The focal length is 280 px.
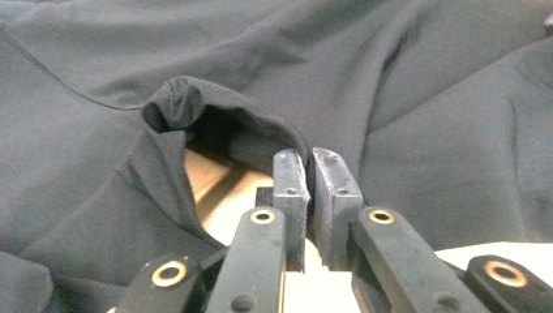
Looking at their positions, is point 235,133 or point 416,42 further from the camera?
point 416,42

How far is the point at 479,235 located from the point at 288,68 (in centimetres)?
14.8

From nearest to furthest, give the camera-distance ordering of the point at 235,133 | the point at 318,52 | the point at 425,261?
the point at 425,261
the point at 235,133
the point at 318,52

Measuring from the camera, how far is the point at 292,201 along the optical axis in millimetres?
79

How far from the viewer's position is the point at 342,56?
0.203 m

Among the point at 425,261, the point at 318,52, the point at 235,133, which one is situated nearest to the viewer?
the point at 425,261

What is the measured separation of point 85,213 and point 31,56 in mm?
123

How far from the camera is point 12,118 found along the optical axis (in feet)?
0.530

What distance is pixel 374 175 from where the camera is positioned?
0.163m

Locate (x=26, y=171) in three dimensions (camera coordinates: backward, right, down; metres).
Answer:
(-0.147, -0.131, 0.008)

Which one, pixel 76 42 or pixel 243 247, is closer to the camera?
pixel 243 247

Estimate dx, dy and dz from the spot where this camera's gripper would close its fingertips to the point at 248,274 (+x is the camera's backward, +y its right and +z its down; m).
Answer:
(0.060, -0.015, 0.015)

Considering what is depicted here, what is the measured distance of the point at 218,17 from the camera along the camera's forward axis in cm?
20.8

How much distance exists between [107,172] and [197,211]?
5.0 cm

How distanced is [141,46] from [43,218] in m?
0.122

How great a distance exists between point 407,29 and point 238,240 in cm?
22.4

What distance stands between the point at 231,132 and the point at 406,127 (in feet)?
0.361

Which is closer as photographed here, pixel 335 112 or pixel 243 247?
pixel 243 247

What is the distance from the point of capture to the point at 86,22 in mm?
189

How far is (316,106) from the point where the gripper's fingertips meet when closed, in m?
0.081

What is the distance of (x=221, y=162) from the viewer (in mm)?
162

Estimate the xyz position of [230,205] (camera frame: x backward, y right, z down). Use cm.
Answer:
(-14.1, -2.3, 2.4)

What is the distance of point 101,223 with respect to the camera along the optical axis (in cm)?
12.1

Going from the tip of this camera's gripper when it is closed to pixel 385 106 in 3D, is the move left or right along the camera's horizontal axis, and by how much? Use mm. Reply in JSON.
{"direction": "right", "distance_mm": 63}

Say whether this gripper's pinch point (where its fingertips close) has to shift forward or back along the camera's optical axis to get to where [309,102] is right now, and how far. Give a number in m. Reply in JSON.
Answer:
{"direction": "forward", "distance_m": 0.069}

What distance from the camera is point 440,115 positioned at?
0.597ft

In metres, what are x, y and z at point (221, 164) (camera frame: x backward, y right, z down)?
(-0.155, -0.030, 0.004)
